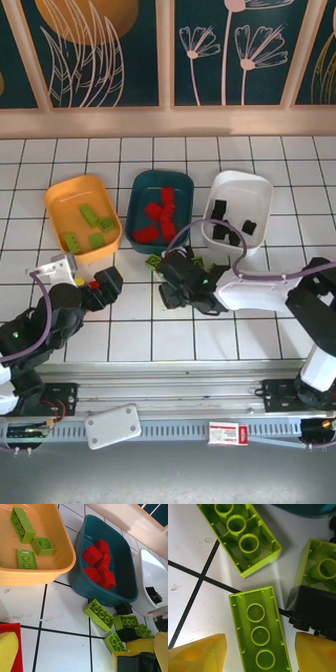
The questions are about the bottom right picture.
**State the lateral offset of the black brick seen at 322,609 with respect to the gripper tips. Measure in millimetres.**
It's 34 millimetres right.

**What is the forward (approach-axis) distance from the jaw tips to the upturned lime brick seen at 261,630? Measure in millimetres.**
6 millimetres along the approach axis.

